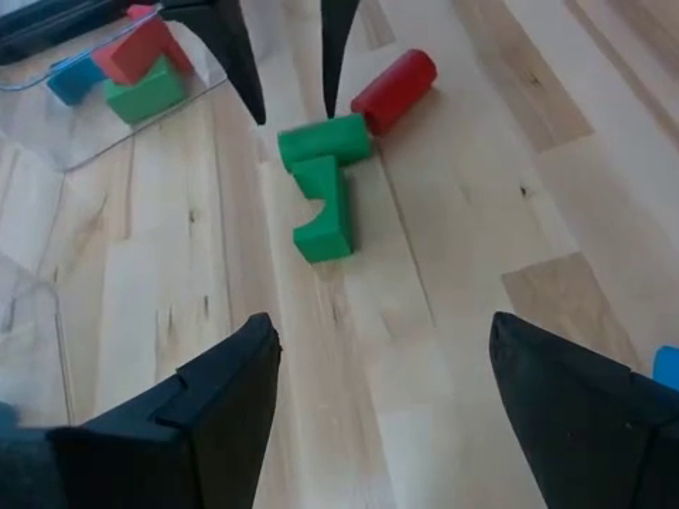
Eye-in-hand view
### my fingertips and the red bar @ column 386, row 99, less than 40 cm apart? Reply YES or NO.
YES.

### my fingertips and the green bar @ column 335, row 136, less than 47 cm apart? Reply YES or NO.
YES.

### my fingertips and the long green block @ column 144, row 99, less than 70 cm apart? Reply YES or NO.
YES.

